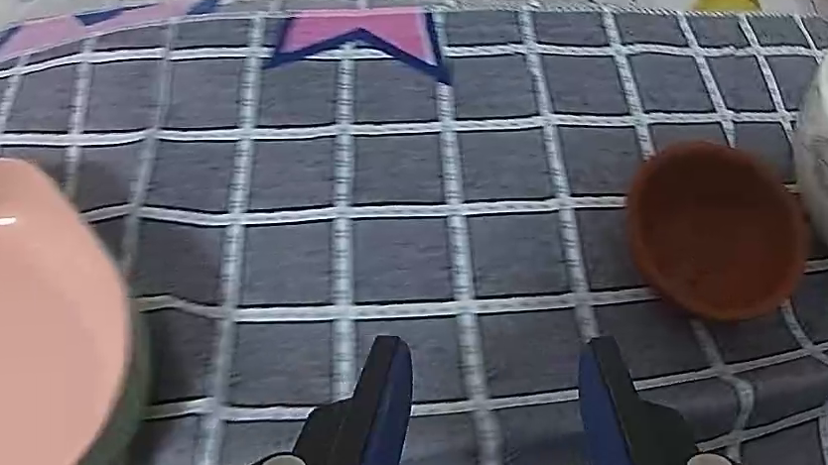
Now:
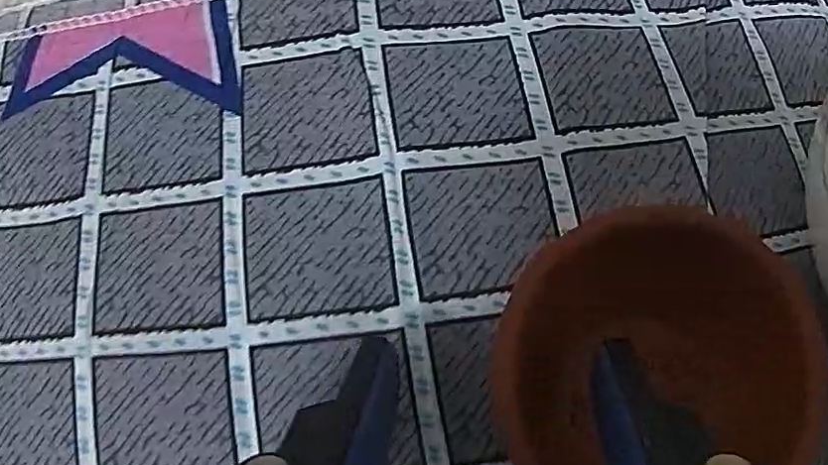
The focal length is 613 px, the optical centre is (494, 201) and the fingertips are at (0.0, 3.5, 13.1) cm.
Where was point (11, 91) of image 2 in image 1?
[272, 51]
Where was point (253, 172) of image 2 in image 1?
[460, 118]
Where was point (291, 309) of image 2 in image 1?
[490, 196]
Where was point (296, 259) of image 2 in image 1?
[492, 168]
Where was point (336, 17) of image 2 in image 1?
[508, 33]
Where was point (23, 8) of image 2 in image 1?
out of view
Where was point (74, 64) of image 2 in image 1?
[323, 40]
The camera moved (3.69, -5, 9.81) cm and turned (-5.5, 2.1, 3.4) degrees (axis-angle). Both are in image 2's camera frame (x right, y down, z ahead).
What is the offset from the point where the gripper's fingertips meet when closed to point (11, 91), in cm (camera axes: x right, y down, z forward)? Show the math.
Match in image 1: (272, 51)
Lens distortion: too large to triangulate
Depth by eye ≈ 14.3 cm
Right of the camera ≈ -14.9 cm
Down from the camera ≈ -3.4 cm
Offset = (right, down, depth) - fingertips = (-14.9, -3.4, 14.3) - (0.0, 3.5, 13.1) = (-14.9, -6.9, 1.2) cm
Between the fingers? no
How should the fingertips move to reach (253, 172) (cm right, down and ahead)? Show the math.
Match in image 1: (460, 118)
Lens distortion: too large to triangulate
Depth by eye ≈ 15.0 cm
Right of the camera ≈ -6.2 cm
Down from the camera ≈ -0.8 cm
Offset = (right, down, depth) - fingertips = (-6.2, -0.8, 15.0) - (0.0, 3.5, 13.1) = (-6.2, -4.3, 1.9) cm
Between the fingers? no
